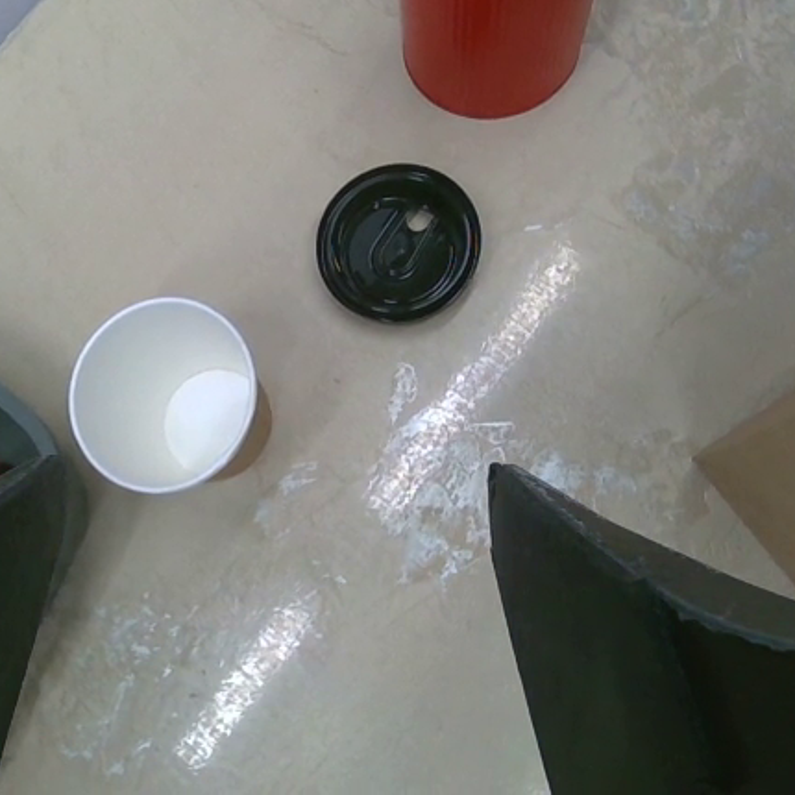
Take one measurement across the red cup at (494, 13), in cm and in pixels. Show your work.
Physical size ≈ 9.6 cm
Edge pixels: (402, 13), (588, 13)
Size in the image = 588 - 402 = 186 px
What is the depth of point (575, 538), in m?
0.100
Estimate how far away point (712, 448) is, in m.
0.347
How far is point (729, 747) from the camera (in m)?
0.064
